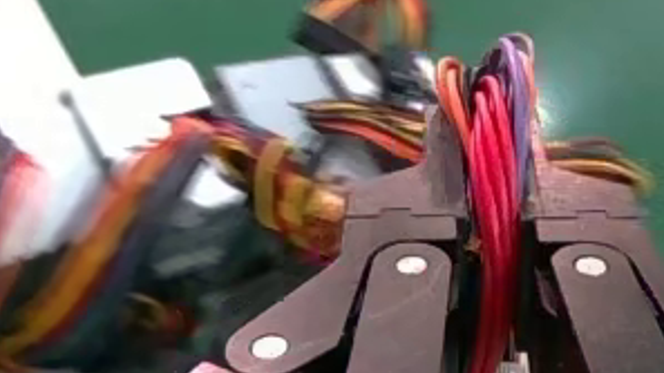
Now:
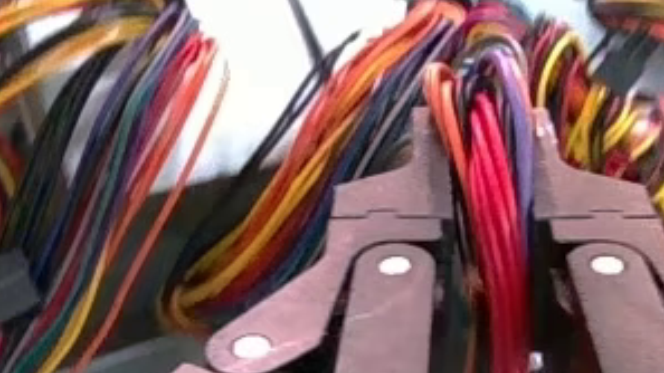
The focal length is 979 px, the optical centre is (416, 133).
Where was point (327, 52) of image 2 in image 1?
[110, 160]
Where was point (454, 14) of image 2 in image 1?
[205, 127]
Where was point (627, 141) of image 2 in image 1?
[325, 211]
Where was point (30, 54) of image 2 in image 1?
out of view
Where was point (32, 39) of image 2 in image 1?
out of view
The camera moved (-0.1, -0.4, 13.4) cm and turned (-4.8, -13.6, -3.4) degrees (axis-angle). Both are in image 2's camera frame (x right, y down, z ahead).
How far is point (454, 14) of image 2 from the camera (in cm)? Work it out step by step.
Same point in image 1: (205, 127)
Lens distortion: small
Corrected for the turn = (205, 127) rotated by (4.8, 13.6, 3.4) degrees = (443, 40)
Shift in y = 40 - 14 = 26 px
Pixels from centre = 40 - 133 = -93 px
Depth = (focal length × move down - pixels from centre × move ahead) / shift = (979 × (-0.4) - (-93) × 13.4) / 26 = (-391.6 - (-1246.2)) / 26 = 854.6 / 26 = 32.9 cm
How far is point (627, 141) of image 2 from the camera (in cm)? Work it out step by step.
Same point in image 1: (325, 211)
Lens distortion: small
Corrected for the turn = (325, 211) rotated by (4.8, 13.6, 3.4) degrees = (557, 130)
Shift in x = 557 - 627 = -70 px
Pixels from centre = 557 - 416 = 141 px
Depth = (focal length × move right - pixels from centre × move ahead) / shift = (979 × (-0.1) - 141 × 13.4) / (-70) = (-97.9 - 1889.4) / (-70) = -1987.3 / (-70) = 28.4 cm
